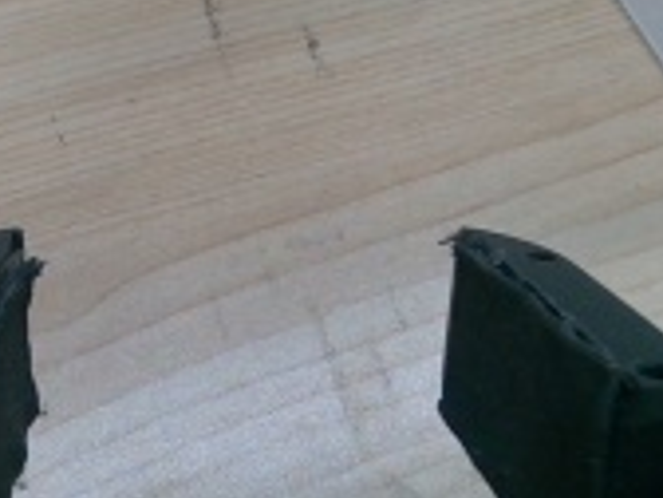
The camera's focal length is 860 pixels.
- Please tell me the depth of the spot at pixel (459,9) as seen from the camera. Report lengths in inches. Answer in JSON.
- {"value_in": 8.4}
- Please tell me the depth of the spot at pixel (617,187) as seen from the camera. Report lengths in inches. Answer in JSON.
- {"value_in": 7.7}
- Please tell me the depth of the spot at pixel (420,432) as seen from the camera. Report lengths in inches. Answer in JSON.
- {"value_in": 6.7}
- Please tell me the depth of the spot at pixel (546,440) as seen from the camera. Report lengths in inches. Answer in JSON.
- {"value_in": 3.5}
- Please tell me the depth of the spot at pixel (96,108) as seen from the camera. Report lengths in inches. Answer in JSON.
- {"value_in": 7.7}
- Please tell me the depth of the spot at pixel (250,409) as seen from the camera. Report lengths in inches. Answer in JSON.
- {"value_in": 6.7}
